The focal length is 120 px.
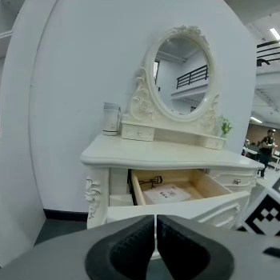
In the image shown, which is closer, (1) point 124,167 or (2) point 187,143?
(1) point 124,167

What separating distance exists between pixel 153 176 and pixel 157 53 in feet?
2.495

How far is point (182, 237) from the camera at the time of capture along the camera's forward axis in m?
0.061

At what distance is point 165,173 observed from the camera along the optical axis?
49.7 cm

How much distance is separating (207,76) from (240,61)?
1.641 ft

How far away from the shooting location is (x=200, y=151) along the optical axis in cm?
60.4

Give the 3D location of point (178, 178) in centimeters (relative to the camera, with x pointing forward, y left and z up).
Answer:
(52.1, -18.0, -17.6)

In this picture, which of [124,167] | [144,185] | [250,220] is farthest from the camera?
[144,185]

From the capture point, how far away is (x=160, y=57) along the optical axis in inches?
28.59

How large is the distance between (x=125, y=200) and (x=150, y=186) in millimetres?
122

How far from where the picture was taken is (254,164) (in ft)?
1.675

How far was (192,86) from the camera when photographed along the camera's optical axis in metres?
0.812

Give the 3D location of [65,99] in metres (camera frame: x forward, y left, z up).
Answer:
(0.691, 0.467, 0.258)

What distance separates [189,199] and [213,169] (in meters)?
0.178

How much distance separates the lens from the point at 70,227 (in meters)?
0.787

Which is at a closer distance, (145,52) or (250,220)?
(250,220)

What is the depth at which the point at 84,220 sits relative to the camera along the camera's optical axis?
0.866 m

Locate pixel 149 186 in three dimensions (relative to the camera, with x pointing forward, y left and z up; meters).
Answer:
(0.450, -0.038, -0.185)

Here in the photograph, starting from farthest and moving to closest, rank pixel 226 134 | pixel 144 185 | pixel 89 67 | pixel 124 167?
pixel 226 134 → pixel 89 67 → pixel 144 185 → pixel 124 167

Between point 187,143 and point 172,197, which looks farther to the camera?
point 187,143

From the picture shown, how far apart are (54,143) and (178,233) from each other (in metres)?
0.890

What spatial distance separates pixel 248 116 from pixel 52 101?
1717mm

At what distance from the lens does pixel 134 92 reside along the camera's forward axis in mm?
750
